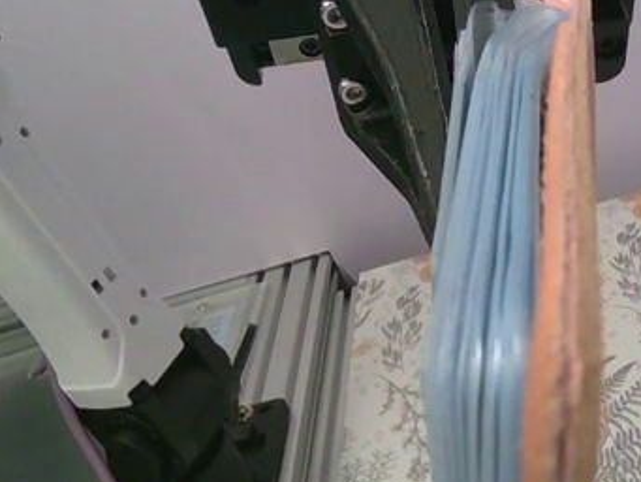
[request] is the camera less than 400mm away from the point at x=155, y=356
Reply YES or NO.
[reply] NO
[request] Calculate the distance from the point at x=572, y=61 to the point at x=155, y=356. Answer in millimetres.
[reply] 455mm
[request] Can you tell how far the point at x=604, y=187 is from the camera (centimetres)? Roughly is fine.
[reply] 76cm
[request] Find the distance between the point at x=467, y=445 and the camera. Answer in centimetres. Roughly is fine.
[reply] 6cm
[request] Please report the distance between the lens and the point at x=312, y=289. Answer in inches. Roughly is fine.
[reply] 32in
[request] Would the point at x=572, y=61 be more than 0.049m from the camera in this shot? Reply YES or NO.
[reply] YES
